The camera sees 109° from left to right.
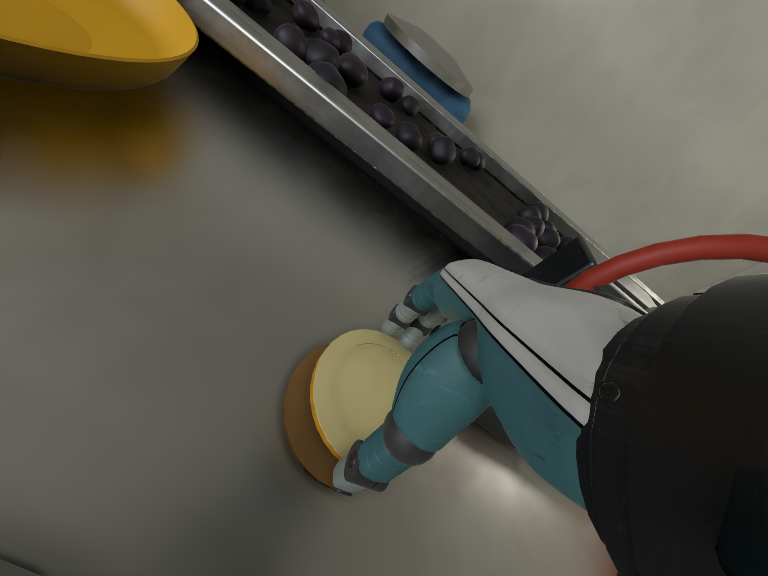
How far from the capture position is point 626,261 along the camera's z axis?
19.0 centimetres

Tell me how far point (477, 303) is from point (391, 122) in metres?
0.44

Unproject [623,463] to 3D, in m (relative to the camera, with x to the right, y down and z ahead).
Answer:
(0.035, 0.026, 0.040)

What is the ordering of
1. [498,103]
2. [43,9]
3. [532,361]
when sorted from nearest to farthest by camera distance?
[532,361]
[43,9]
[498,103]

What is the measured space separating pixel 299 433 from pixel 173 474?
6.1cm

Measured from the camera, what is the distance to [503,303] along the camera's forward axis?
0.08m

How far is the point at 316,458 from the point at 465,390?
12.6 centimetres

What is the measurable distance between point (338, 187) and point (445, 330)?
1.026ft

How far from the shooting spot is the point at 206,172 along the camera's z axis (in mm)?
252

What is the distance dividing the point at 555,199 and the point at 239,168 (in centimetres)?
243.1

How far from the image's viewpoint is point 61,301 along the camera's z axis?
0.15m

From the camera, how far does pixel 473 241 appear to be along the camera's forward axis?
1.257ft

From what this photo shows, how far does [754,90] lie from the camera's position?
59.65 inches

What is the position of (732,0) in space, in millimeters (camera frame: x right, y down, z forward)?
(1740, -1436, 1363)

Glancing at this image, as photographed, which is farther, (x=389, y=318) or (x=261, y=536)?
(x=389, y=318)

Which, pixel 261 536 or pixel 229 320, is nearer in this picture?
pixel 261 536

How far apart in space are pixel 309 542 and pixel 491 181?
743 millimetres

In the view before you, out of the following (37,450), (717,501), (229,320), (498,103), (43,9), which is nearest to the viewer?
(717,501)

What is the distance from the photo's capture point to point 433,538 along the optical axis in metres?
0.18

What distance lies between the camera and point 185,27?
282 millimetres

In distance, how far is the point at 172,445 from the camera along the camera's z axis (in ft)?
0.45

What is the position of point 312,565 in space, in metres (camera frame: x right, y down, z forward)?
(-0.037, 0.143, 0.140)

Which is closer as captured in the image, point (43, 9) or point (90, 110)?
point (90, 110)
